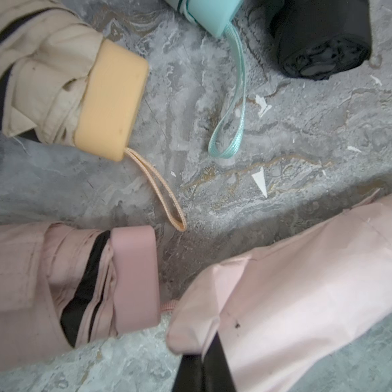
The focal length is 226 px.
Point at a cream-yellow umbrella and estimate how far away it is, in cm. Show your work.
Position in the image: (25, 69)
Opposite edges: (26, 136), (80, 20)
Apparent size = sqrt((80 - 26)**2 + (136 - 20)**2) = 128 px
Physical size ~ 5.5 cm
Depth = focal length * physical size / apparent size = 226 * 5.5 / 128 = 9.7 cm
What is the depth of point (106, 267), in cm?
10.8
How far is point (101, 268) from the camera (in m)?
0.107
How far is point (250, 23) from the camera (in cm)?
15.0
